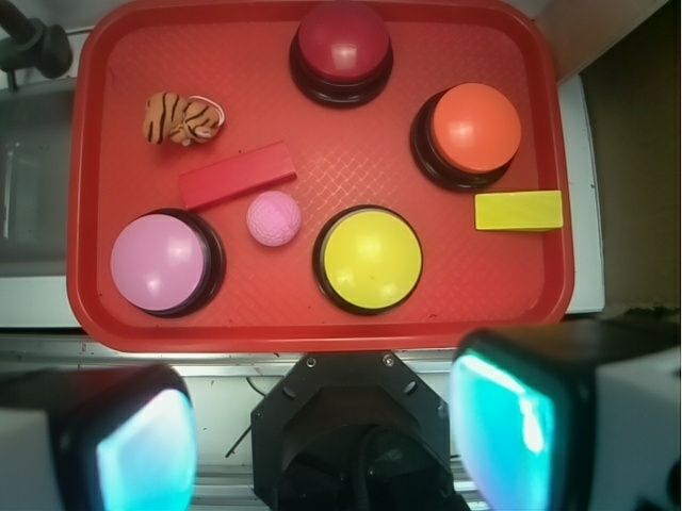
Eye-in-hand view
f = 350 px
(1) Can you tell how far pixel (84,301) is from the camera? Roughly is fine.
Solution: 0.27 m
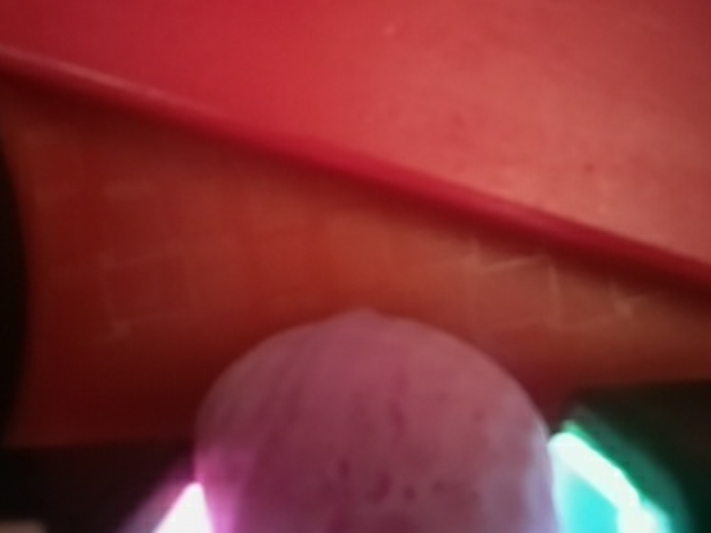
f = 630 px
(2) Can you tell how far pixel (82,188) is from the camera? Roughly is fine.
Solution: 0.07 m
